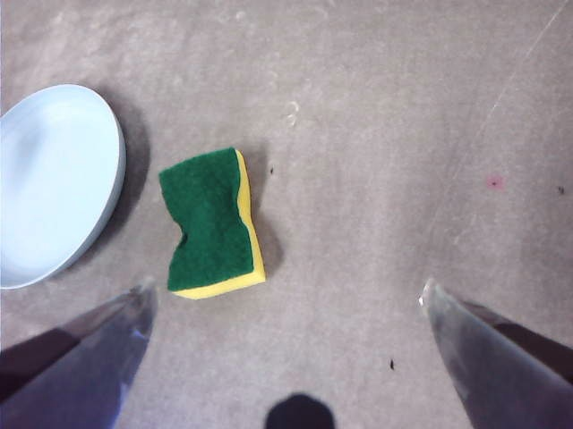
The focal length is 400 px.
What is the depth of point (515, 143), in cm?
26.6
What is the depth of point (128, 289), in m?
0.336
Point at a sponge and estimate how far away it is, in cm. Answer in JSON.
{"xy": [218, 259], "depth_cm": 27.6}
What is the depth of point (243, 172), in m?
0.303
